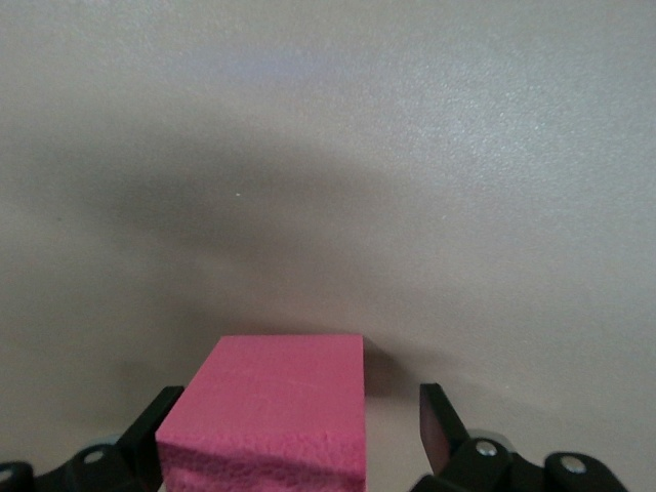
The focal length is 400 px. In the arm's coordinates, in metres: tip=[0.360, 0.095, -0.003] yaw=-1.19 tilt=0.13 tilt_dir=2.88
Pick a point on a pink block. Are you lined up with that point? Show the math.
Pink block: at (268, 419)
Where the gripper would land: (305, 389)
Gap right in the picture ≈ -0.002 m
Gap up in the picture ≈ 0.024 m (measured parallel to the ground, though from here the point appears below the landing spot)
Picture right, in the arm's axes = (cos(yaw), sin(yaw)) = (cos(-1.19), sin(-1.19)) = (0.372, -0.928)
Picture up, in the arm's axes = (-sin(yaw), cos(yaw)) = (0.928, 0.372)
Move = gap right · picture right + gap up · picture up = -0.002 · (0.372, -0.928) + 0.024 · (0.928, 0.372) = (0.022, 0.011) m
Target = tip + move = (0.360, 0.095) + (0.022, 0.011) = (0.382, 0.106) m
Length of the move = √(0.022² + 0.011²) = 0.025 m
Lined up (within 0.02 m)? 0.025 ≥ 0.02, so no
